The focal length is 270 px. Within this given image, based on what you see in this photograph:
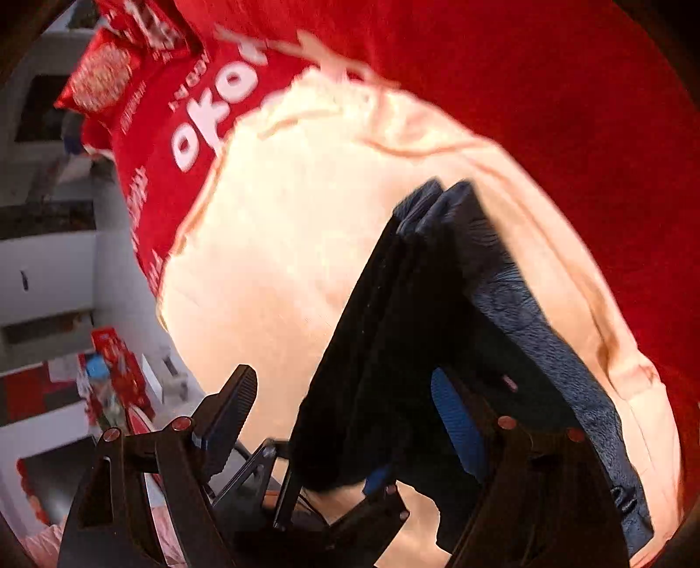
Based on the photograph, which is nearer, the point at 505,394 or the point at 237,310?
the point at 505,394

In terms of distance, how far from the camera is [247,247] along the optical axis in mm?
279

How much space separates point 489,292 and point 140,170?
0.69 meters

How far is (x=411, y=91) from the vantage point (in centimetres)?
18.3

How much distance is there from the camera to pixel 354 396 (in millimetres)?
139

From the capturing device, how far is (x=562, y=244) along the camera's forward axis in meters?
0.16

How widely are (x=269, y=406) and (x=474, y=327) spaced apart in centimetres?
24.2

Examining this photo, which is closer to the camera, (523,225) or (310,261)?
(523,225)

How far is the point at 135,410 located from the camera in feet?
2.84

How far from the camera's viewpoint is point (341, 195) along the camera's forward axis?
0.753 feet

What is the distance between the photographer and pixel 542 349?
17.5cm

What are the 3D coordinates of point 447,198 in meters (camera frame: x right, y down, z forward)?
(0.070, -0.066, 0.164)

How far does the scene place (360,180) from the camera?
0.22 meters

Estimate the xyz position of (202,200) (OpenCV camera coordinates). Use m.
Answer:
(-0.193, -0.130, 0.316)

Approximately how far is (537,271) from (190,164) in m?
0.46

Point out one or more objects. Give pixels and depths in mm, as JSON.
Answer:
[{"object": "pants", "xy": [394, 332], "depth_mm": 147}, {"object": "cream cloth", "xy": [284, 244], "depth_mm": 258}]

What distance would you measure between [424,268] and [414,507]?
0.28 meters
